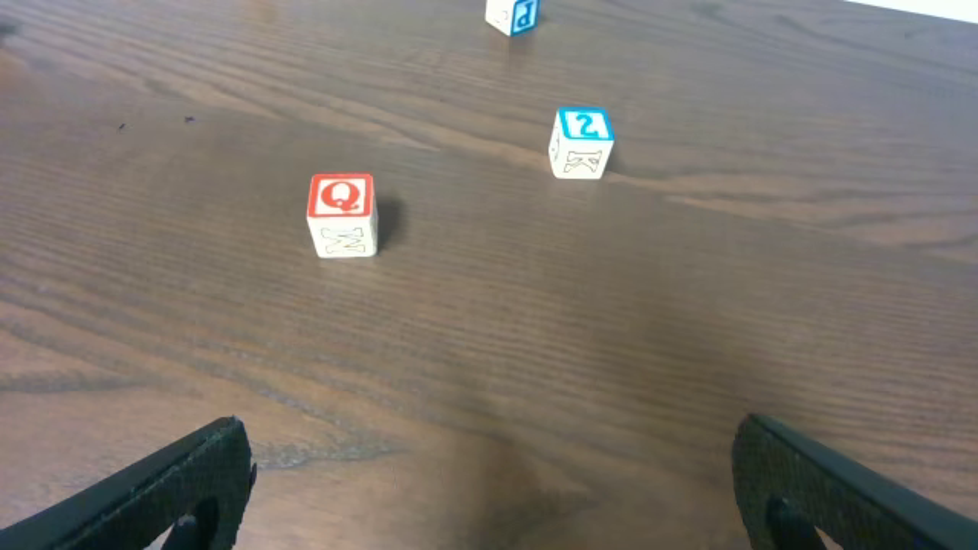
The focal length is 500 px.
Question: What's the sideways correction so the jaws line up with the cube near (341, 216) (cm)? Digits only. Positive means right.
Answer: -6.8

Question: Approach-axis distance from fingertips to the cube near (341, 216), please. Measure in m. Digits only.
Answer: 0.151

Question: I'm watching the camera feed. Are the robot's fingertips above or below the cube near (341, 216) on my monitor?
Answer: below

